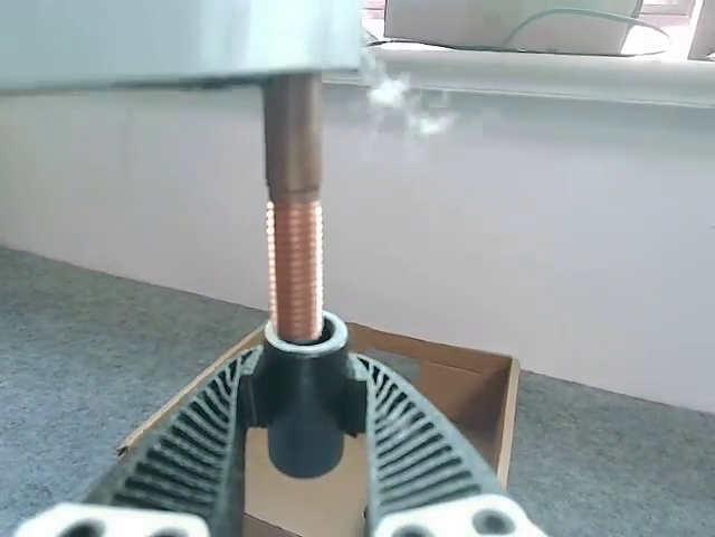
What is the true 3D distance from the point at [596, 263] to the point at [530, 279], in centimeters?
5.4

What is the true 3D distance from the point at [55, 497] to the point at [613, 234], in centimeters?
43.2

What is the true 3D distance from the point at [456, 317] to the point at [254, 450], in centimeters?
22.3

